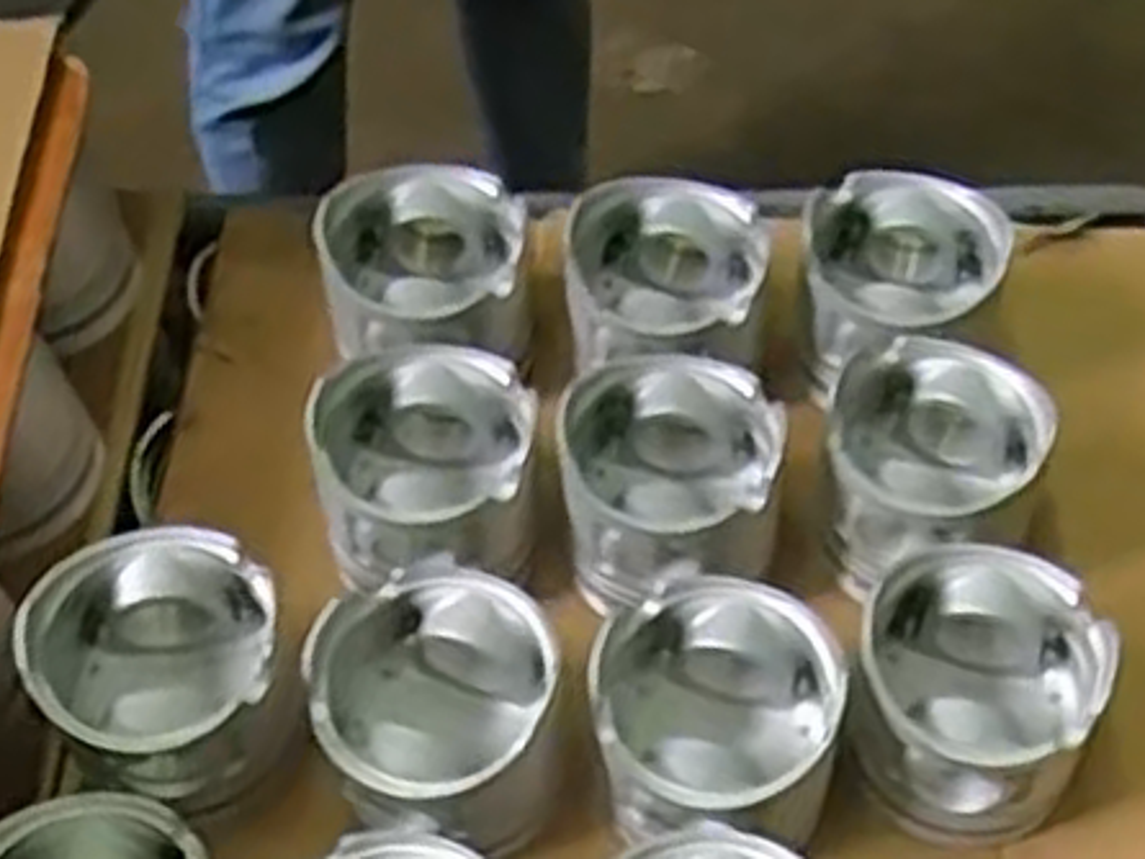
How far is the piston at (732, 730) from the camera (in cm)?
63.3
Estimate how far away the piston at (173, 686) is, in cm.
63.8
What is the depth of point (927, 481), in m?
0.668
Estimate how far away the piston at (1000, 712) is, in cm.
64.8
